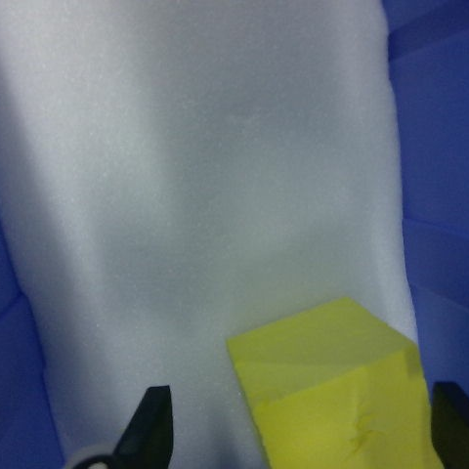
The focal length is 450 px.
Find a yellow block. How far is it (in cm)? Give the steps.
Position in the image: (340, 390)
Edges: (252, 415), (423, 376)
Size in the image = sqrt((423 - 252)**2 + (415 - 376)**2) = 175 px
Real size ~ 6.2 cm
Distance = focal length * real size / size in the image = 450 * 6.2 / 175 = 15.9 cm
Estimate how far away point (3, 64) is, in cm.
17.3
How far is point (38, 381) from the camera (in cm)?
18.5
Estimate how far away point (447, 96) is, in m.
0.171
